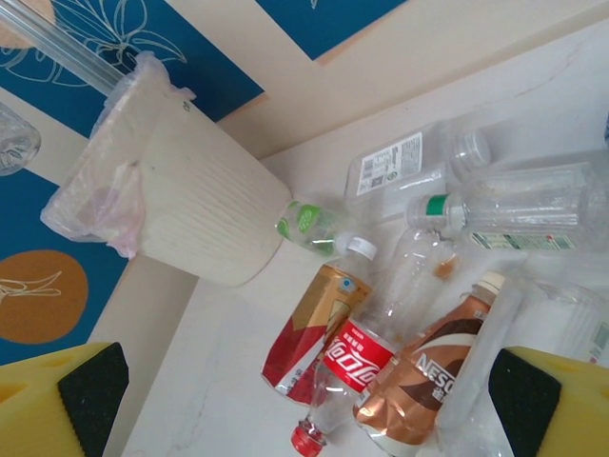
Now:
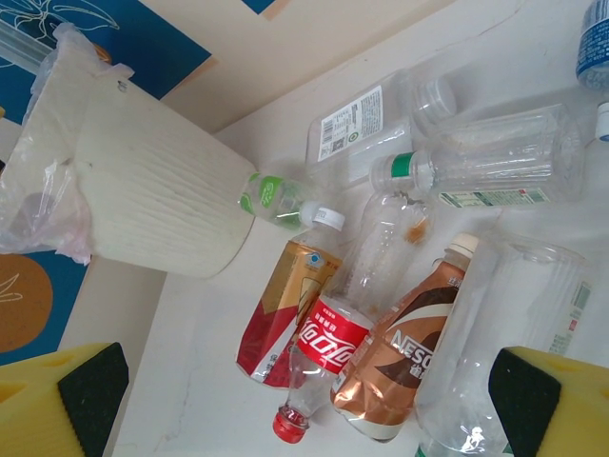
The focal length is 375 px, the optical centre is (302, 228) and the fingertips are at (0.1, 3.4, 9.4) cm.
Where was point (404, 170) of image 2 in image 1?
[439, 210]
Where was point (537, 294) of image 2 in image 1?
[559, 331]
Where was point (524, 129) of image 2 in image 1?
[554, 183]
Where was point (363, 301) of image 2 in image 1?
[388, 328]
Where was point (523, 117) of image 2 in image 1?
[554, 171]
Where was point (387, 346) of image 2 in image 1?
[412, 367]
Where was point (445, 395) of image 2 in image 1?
[466, 419]
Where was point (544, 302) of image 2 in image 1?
[565, 338]
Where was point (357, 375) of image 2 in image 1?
[381, 393]
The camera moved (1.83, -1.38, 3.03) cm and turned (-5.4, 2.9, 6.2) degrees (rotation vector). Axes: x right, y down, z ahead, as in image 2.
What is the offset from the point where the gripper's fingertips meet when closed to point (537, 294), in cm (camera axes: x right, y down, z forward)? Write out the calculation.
Match in image 1: (559, 331)
Lens distortion: small
Corrected for the turn = (559, 331) rotated by (5.4, -2.9, -6.2) degrees = (535, 265)
Disparity in y = 265 - 294 = -29 px
Pixels from centre = 265 - 228 = 37 px
Depth = (focal length × move down - pixels from centre × move ahead) / disparity = (375 × (-1.38) - 37 × 3.03) / (-29) = (-517.5 - 112.11) / (-29) = -629.61 / (-29) = 21.7 cm
Right of the camera ≈ 13.8 cm
Down from the camera ≈ 3.9 cm
Offset = (right, down, depth) - fingertips = (13.8, 3.9, 21.7) - (0.1, 3.4, 9.4) = (13.7, 0.5, 12.3) cm
Between the fingers? no
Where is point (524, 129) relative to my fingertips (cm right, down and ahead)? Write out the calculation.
Match in image 1: (554, 183)
Lens distortion: small
Corrected for the turn = (554, 183) rotated by (5.4, -2.9, -6.2) degrees = (524, 123)
Disparity in y = 123 - 129 = -6 px, too small to triangulate
Depth ≈ 26.7 cm
Right of the camera ≈ 16.0 cm
Down from the camera ≈ -7.1 cm
Offset = (right, down, depth) - fingertips = (16.0, -7.1, 26.7) - (0.1, 3.4, 9.4) = (15.9, -10.5, 17.3) cm
Between the fingers? no
